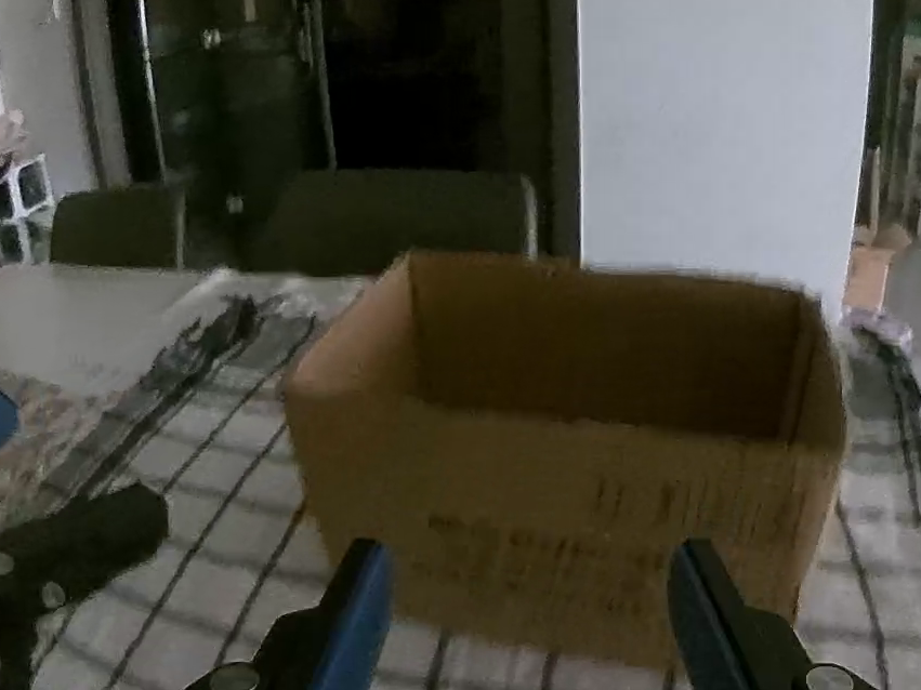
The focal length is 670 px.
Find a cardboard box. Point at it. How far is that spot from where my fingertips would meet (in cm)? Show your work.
Where the fingertips would meet: at (536, 556), depth: about 12.9 cm
Cardboard box: at (523, 426), depth: about 23.9 cm
Forward = object depth - fingertip depth = 23.9 - 12.9 = 11.0 cm
Right of the fingertips: about -0.4 cm
Down from the fingertips: about -1.7 cm
Total distance = sqrt(forward^2 + right^2 + down^2) = sqrt(11.0^2 + (-0.4)^2 + (-1.7)^2) = 11.1 cm
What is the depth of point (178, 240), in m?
0.851
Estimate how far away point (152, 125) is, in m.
1.718
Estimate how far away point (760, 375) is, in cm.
35.8
